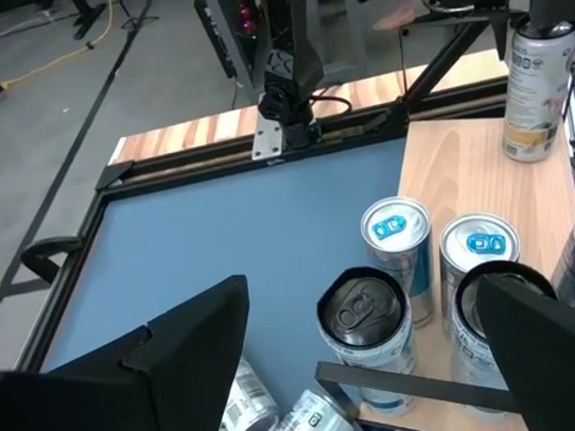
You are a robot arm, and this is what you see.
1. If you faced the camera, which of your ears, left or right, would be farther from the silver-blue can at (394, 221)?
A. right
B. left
A. right
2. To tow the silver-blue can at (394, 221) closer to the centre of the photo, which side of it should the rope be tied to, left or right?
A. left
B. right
A. left
